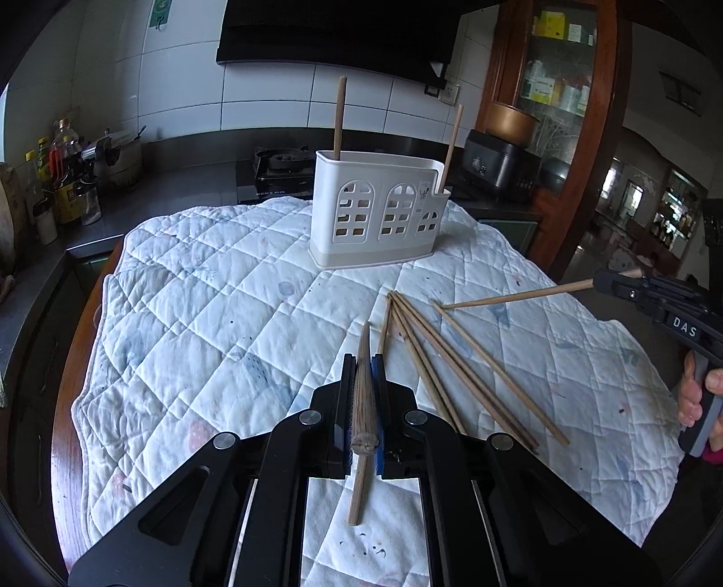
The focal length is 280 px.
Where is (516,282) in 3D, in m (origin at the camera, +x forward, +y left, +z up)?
(0.425, -0.259, 0.016)

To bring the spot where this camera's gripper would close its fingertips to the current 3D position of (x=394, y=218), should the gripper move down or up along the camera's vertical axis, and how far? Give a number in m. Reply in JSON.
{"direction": "up", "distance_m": 0.132}

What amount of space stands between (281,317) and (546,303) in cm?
40.6

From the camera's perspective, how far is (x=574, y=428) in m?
0.21

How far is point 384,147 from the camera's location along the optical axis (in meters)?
1.09

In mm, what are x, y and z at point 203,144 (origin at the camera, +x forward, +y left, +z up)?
(769, 576, 526)

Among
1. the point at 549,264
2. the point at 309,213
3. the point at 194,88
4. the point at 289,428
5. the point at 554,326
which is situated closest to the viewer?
the point at 289,428

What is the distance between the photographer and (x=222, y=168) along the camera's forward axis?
76.7 cm

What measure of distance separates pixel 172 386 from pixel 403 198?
336 millimetres

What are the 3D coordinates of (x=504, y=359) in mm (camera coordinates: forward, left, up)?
(288, -162, -78)

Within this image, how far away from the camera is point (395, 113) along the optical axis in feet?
3.35

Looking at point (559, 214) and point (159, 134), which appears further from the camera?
point (559, 214)

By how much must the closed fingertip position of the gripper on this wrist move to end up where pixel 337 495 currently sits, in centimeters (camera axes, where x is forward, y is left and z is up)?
(2.7, 1.9, -10.8)

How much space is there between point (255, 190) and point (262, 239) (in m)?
0.30

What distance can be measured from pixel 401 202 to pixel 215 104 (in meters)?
0.88

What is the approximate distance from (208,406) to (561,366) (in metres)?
0.39

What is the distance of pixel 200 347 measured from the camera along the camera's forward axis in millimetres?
236

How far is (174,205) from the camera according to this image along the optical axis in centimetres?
52.7

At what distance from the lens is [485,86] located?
1042mm

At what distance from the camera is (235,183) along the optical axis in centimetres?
65.7

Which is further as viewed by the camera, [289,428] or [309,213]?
[309,213]

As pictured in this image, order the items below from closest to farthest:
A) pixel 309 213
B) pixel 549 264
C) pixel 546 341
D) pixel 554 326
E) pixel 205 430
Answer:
pixel 205 430 → pixel 546 341 → pixel 554 326 → pixel 309 213 → pixel 549 264

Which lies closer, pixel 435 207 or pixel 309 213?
pixel 435 207

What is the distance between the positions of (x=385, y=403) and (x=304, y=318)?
0.22 m

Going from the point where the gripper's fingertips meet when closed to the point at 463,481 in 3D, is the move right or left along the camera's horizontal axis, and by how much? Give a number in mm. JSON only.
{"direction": "right", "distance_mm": 22}

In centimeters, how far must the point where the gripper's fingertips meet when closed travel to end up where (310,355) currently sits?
13.6

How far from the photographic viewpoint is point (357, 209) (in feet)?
1.08
